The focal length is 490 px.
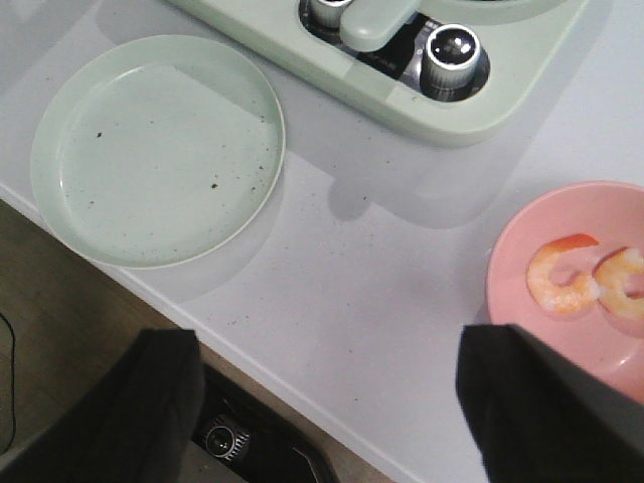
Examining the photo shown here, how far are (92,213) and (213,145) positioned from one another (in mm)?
101

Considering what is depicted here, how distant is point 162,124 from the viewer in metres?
0.381

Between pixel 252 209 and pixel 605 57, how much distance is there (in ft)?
0.944

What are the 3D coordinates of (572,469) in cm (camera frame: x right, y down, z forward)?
(3.6, 3.4, 7.1)

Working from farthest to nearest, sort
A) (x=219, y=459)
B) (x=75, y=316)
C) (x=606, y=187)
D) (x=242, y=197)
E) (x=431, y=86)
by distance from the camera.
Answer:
1. (x=75, y=316)
2. (x=219, y=459)
3. (x=242, y=197)
4. (x=431, y=86)
5. (x=606, y=187)

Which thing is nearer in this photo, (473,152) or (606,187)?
(606,187)

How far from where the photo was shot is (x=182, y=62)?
1.291 ft

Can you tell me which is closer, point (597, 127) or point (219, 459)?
point (597, 127)

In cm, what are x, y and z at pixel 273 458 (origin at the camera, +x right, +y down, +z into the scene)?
(-8.4, 42.1, 91.9)

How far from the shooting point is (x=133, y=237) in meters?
0.353

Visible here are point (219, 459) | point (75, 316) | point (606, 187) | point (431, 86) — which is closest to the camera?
point (606, 187)

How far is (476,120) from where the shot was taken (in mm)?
302

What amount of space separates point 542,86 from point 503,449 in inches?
13.70

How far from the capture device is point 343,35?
283 millimetres

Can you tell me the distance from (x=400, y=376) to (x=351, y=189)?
13.3cm

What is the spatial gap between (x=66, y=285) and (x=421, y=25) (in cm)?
110.4

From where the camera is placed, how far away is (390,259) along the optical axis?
0.341 meters

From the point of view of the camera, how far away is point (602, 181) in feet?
0.929

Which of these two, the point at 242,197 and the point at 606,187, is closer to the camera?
the point at 606,187

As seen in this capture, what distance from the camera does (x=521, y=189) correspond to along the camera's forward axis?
34.9 cm

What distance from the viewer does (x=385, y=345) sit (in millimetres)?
324

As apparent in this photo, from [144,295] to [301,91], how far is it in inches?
7.52

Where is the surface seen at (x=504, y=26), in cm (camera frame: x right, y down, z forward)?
(11.9, -13.0, 32.1)
